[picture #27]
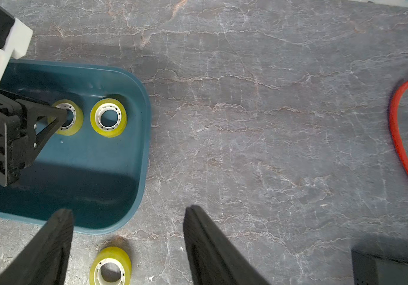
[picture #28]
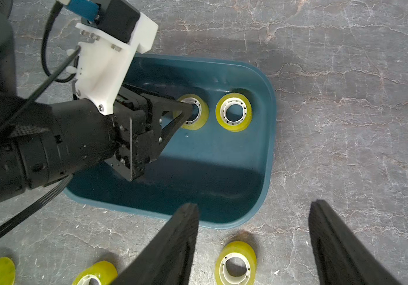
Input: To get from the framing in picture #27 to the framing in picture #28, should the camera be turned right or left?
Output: left
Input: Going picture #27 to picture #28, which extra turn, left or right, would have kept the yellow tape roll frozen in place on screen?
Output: right
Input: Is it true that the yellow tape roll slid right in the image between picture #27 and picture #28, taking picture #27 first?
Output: yes
